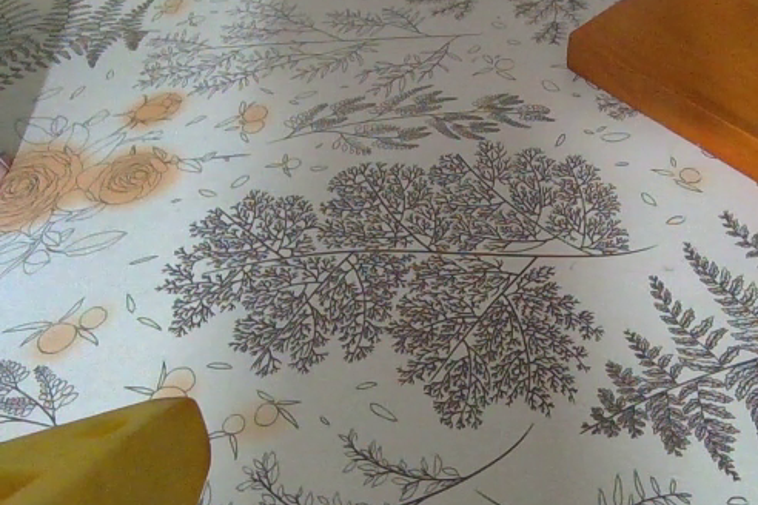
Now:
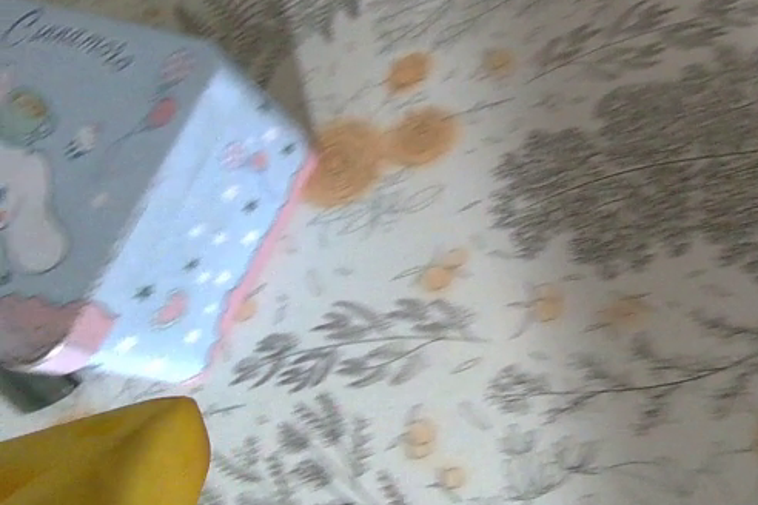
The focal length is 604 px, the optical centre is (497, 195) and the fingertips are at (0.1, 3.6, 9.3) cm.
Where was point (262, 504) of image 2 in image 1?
out of view
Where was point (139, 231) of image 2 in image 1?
out of view
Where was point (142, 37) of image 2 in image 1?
out of view
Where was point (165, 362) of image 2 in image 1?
out of view
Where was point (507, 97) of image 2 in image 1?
[244, 152]
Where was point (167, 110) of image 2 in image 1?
out of view
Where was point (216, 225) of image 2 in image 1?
out of view
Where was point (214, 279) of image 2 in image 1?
out of view
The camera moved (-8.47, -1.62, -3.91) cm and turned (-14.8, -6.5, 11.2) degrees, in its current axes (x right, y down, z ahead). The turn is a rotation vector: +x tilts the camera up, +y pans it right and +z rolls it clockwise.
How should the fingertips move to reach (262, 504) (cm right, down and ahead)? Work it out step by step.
Same point in image 1: out of view, so can't triangulate
Depth ≈ 22.9 cm
Right of the camera ≈ -9.0 cm
Down from the camera ≈ 11.9 cm
Offset = (right, down, depth) − fingertips = (-9.0, 11.9, 22.9) − (0.1, 3.6, 9.3) = (-9.1, 8.3, 13.6) cm
Would the fingertips close on that exact spot? no
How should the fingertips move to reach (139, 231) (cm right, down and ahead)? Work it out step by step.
Same point in image 1: out of view, so can't triangulate
Depth ≈ 20.9 cm
Right of the camera = (x − centre x) × depth ÷ focal length = (139 − 497) × 20.9 ÷ 604 = -12.4 cm
Down from the camera = (y − centre y) × depth ÷ focal length = (231 − 195) × 20.9 ÷ 604 = 1.2 cm
Offset = (right, down, depth) − fingertips = (-12.4, 1.2, 20.9) − (0.1, 3.6, 9.3) = (-12.5, -2.4, 11.6) cm
Would the fingertips close on that exact spot? no
